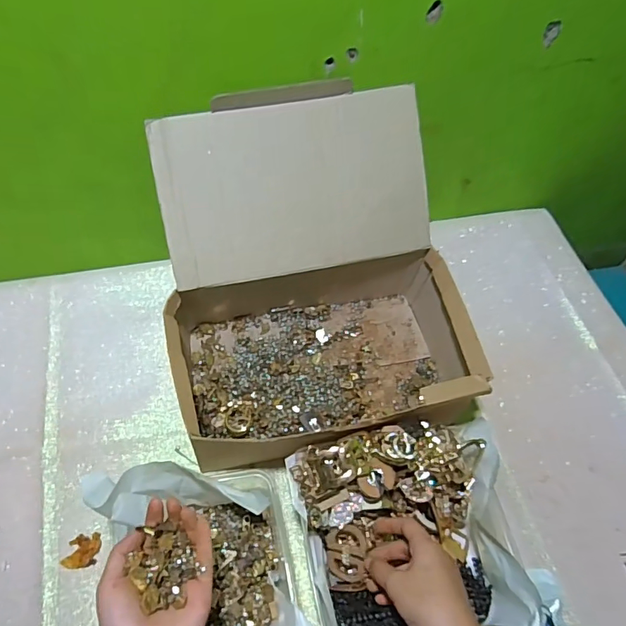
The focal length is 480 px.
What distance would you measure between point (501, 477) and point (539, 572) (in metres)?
0.104

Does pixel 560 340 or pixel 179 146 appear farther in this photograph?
pixel 560 340

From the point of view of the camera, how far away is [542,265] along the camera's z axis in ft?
2.409

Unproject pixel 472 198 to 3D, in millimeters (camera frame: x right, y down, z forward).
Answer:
(237, -170, 771)

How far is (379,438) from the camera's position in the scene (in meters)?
0.481

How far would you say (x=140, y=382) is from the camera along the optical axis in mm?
591

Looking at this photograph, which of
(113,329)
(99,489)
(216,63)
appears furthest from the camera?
(113,329)

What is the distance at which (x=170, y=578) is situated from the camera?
347 mm

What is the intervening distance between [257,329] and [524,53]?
454 mm

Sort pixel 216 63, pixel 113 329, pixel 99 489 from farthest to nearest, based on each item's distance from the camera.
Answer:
1. pixel 113 329
2. pixel 216 63
3. pixel 99 489

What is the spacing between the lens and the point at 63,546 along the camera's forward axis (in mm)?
470

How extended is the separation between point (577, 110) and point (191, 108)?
19.52 inches

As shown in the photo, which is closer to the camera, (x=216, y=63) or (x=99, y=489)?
(x=99, y=489)

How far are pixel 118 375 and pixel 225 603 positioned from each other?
31.0 cm

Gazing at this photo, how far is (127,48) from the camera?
0.508 meters

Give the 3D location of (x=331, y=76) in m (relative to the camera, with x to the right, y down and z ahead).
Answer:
(0.016, -0.256, 0.553)

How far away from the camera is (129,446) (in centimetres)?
54.0

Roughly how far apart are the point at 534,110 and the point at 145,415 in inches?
24.89

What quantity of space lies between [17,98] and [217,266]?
0.896ft

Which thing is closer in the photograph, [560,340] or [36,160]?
[36,160]

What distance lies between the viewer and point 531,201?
0.821 meters

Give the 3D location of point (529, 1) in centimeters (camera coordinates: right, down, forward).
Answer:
(22.4, -32.6, 56.0)

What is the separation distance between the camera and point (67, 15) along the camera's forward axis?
1.552 feet
